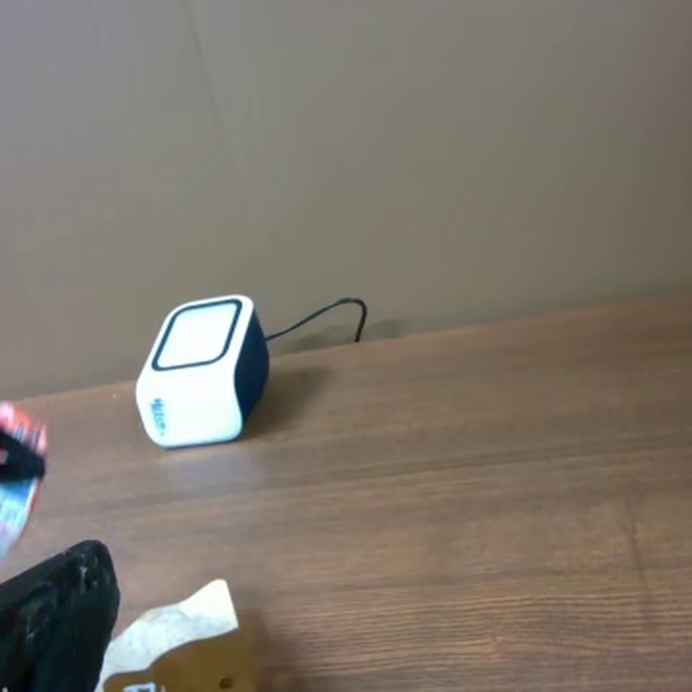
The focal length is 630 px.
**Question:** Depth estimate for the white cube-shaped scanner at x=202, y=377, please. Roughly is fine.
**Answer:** That's 0.50 m.

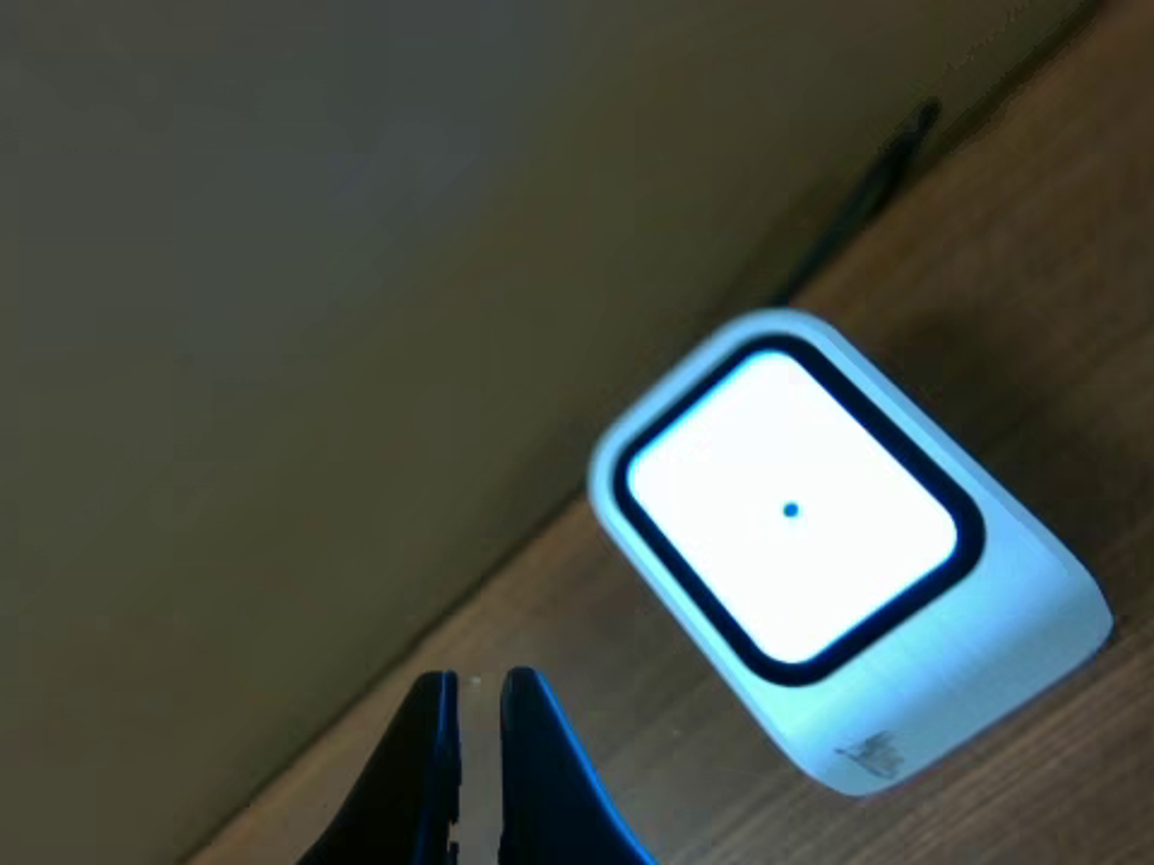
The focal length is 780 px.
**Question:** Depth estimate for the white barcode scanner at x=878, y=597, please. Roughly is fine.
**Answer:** That's 0.21 m.

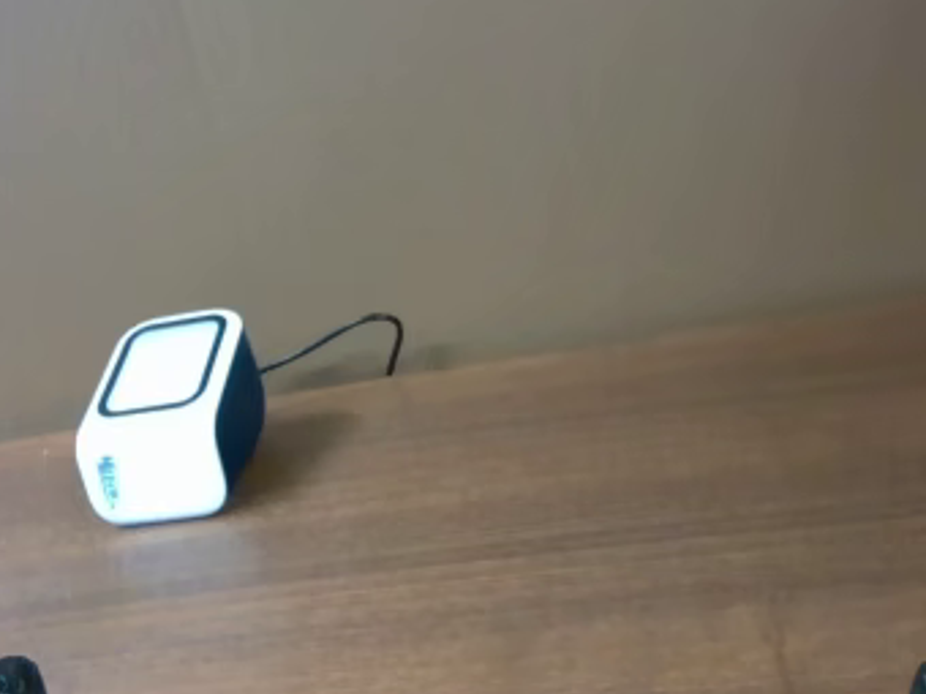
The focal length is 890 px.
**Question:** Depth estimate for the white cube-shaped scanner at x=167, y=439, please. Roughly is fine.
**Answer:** That's 0.50 m.

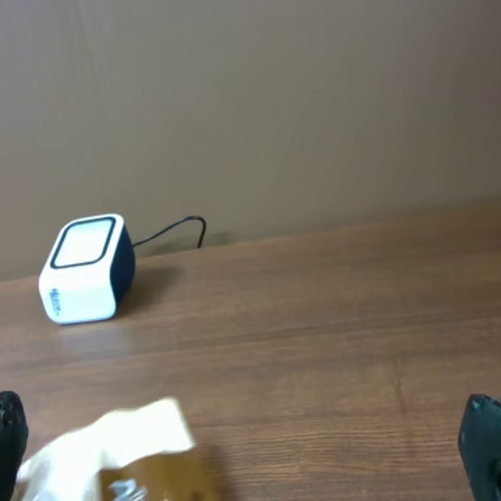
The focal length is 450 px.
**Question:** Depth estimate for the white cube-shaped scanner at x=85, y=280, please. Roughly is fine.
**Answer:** That's 0.50 m.

